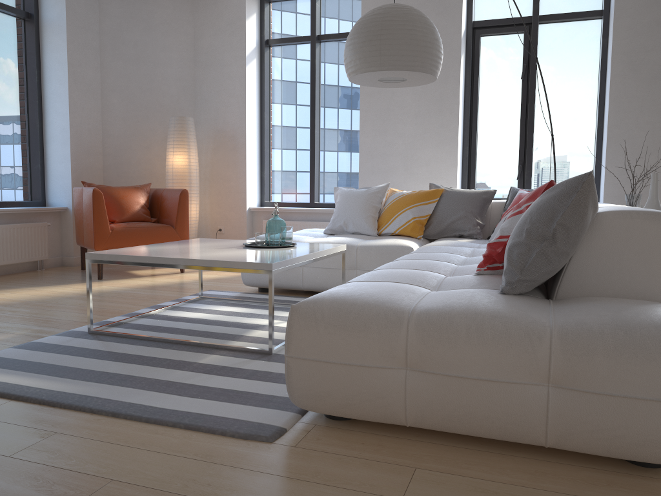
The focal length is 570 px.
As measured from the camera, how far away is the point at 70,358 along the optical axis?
2605mm

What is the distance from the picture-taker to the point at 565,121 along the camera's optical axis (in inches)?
221

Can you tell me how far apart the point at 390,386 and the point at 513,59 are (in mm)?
4868

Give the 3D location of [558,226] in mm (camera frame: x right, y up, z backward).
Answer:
(753, 71, -1889)

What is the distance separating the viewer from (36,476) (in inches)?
61.1

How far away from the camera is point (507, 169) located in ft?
19.2

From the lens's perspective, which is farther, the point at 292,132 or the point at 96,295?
the point at 292,132

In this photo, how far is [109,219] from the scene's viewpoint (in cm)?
525

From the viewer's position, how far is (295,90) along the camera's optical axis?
655 cm

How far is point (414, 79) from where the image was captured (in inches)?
136

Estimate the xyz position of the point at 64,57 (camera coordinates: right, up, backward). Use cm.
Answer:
(-261, 187, -562)

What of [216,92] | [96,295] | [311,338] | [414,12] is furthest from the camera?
[216,92]

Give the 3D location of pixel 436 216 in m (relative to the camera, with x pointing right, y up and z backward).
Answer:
(0.84, 0.25, -4.51)

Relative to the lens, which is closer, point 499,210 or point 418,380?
point 418,380

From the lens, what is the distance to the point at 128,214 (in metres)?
5.30

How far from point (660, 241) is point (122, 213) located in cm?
452

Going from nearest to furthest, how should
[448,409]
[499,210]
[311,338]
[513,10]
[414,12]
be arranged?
[448,409]
[311,338]
[414,12]
[499,210]
[513,10]

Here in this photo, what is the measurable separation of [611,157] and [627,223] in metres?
3.52

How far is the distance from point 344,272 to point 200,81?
376 cm

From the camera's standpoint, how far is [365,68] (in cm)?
328

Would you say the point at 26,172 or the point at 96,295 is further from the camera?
the point at 26,172

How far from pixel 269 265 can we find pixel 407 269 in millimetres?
640

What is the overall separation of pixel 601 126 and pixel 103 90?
16.5ft
